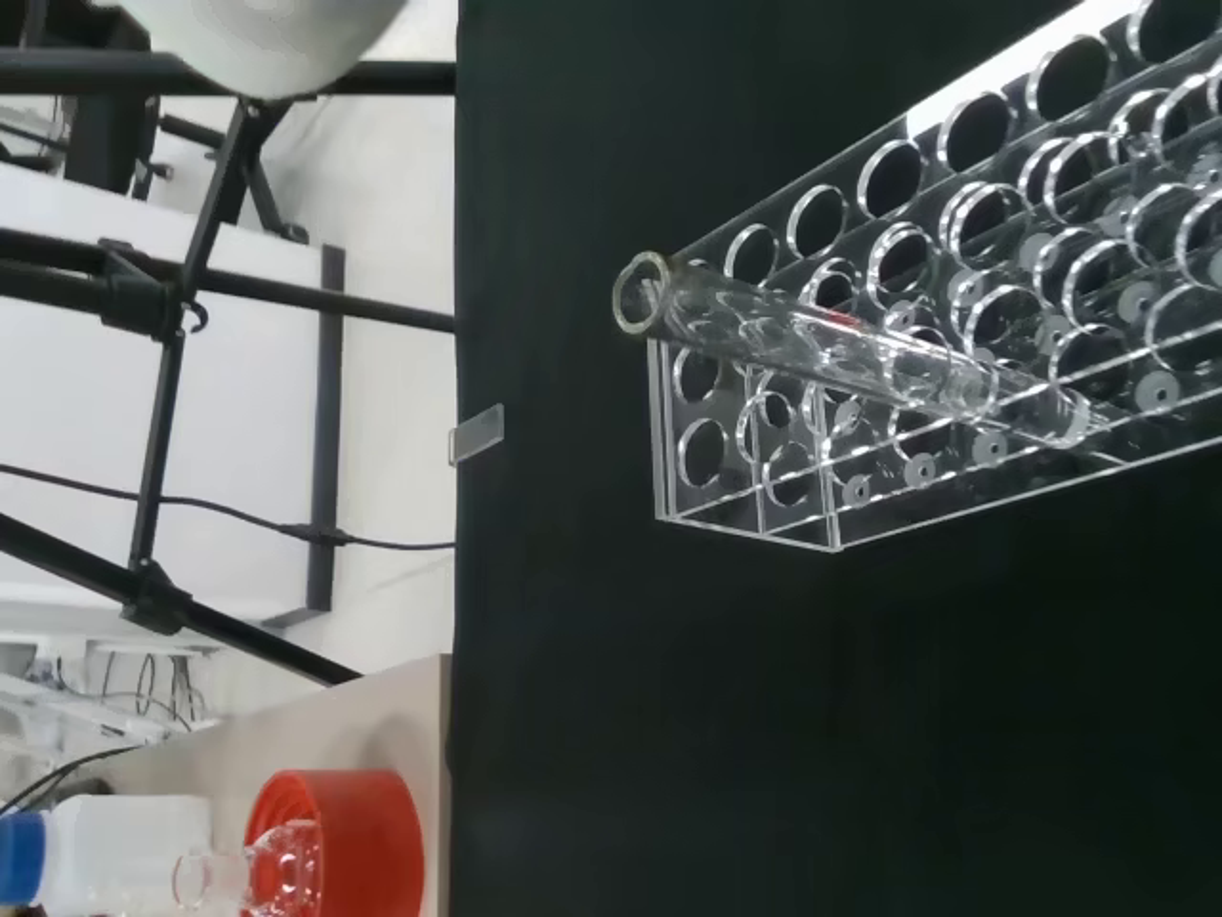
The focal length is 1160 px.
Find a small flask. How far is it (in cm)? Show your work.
Position in the image: (316, 851)
Edges: (174, 869), (319, 869)
Size in the image = 319 - 174 = 145 px
Actual size ≈ 6.0 cm
Distance from the camera = focal length × actual size / size in the image = 1160 × 6.0 / 145 = 48.0 cm
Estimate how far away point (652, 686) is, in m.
0.42
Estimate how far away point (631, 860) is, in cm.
41.4
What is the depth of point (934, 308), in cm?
27.6
